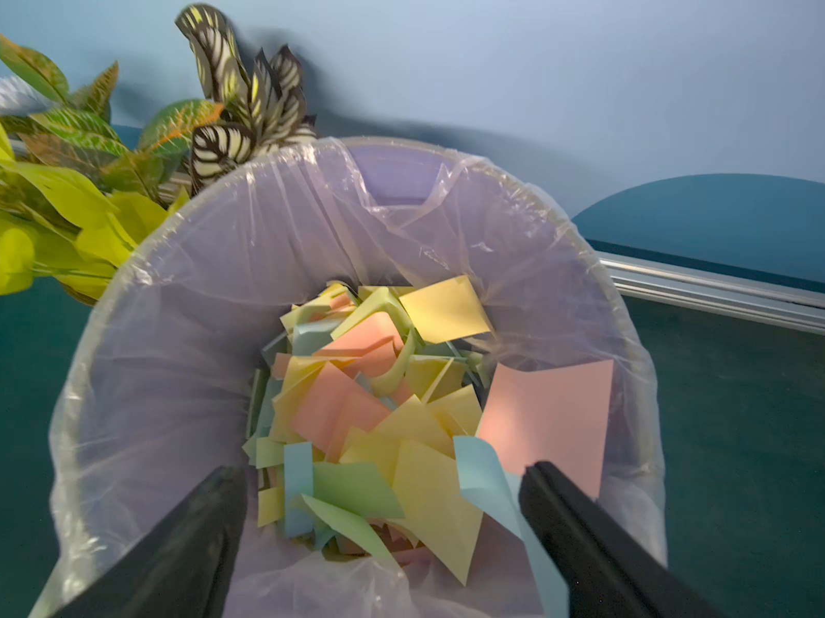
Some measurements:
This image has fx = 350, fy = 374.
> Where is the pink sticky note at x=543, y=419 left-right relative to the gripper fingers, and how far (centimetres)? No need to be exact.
right by 8
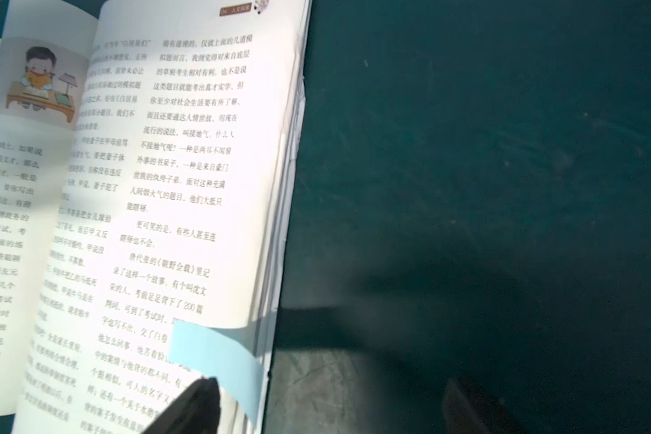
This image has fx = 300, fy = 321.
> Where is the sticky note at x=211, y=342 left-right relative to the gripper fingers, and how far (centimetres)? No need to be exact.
left by 6
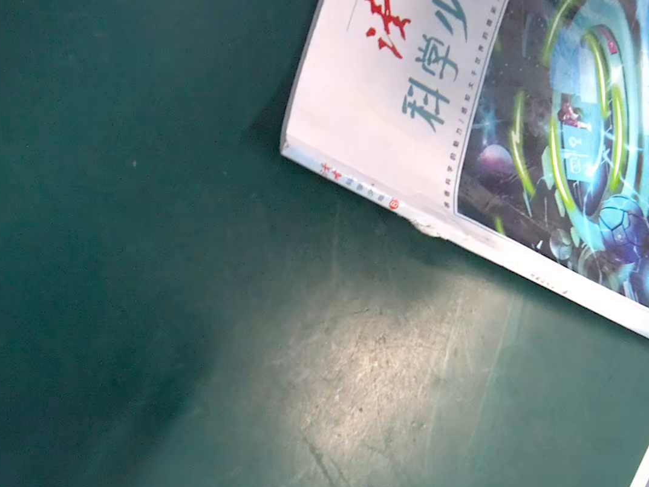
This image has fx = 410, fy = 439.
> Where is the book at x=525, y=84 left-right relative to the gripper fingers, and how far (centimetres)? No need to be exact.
right by 10
